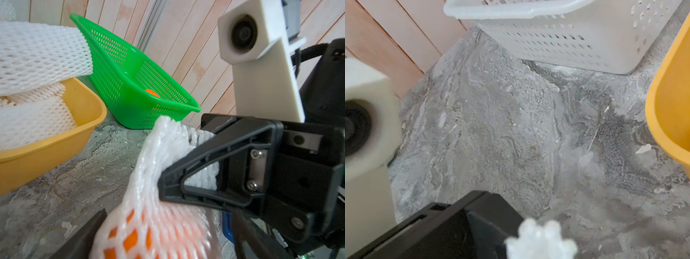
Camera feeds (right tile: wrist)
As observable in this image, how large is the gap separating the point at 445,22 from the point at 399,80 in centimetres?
13.3

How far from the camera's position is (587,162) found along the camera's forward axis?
279mm

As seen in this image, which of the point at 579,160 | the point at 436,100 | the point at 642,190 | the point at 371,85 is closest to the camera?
the point at 371,85

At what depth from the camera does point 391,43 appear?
644mm

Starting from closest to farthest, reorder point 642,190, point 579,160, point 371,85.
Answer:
point 371,85 < point 642,190 < point 579,160

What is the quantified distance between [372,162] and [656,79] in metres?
0.156

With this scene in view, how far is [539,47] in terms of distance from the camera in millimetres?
364

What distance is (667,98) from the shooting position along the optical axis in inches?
7.65

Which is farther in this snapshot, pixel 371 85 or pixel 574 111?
pixel 574 111

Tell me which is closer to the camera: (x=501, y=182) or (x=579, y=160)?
(x=579, y=160)

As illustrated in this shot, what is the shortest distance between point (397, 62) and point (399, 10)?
0.280 feet

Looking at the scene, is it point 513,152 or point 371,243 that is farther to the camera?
point 513,152

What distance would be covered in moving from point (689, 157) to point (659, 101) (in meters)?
0.047

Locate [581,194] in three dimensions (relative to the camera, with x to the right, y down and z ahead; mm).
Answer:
(52, 49, 261)

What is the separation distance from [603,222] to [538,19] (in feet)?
0.543

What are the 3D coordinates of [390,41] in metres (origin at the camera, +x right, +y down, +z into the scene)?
(-0.223, -0.146, 0.642)

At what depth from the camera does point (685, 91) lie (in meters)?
0.206

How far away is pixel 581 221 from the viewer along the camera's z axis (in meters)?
0.245

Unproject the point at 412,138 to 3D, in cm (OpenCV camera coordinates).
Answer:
(-14.8, 1.2, 51.0)

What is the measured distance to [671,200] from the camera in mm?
212

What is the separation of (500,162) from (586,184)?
0.370 ft

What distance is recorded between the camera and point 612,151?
0.269 metres

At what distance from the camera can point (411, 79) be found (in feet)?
2.216
